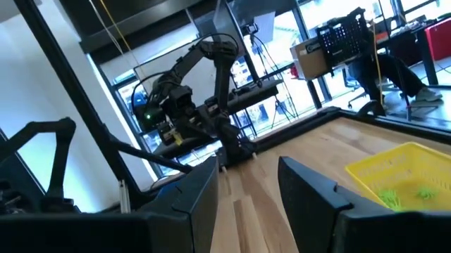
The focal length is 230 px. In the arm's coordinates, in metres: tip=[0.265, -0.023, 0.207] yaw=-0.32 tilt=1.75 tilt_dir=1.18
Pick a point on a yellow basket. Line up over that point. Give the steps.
Yellow basket: pixel (407, 171)
Where the gripper would land: below the picture
Offset right in the picture ≈ 0.209 m
Offset up in the picture ≈ 0.239 m
Picture right, in the arm's axes = (cos(yaw), sin(yaw)) = (cos(-0.32), sin(-0.32)) = (0.949, -0.315)
Picture up, in the arm's axes = (-sin(yaw), cos(yaw)) = (0.315, 0.949)
Move = offset right * picture right + offset up * picture up = 0.209 * (0.949, -0.315) + 0.239 * (0.315, 0.949) = (0.274, 0.161) m
Goal = tip + move = (0.265, -0.023) + (0.274, 0.161) = (0.539, 0.138) m
Length of the move = sqrt(0.274^2 + 0.161^2) = 0.318 m
Lined up before the move (within 0.02 m)? 0.318 >= 0.02, so no
